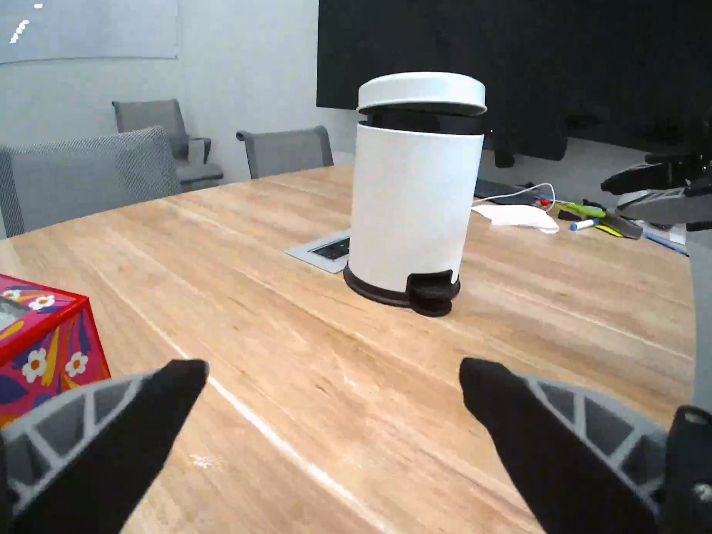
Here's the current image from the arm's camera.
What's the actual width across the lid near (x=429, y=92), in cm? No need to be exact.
around 4 cm
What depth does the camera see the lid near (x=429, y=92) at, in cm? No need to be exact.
around 41 cm
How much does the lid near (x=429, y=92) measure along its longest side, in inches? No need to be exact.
around 6 in
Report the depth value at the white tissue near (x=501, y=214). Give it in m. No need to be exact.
around 0.91 m
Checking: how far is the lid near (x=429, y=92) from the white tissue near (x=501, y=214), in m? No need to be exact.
around 0.60 m
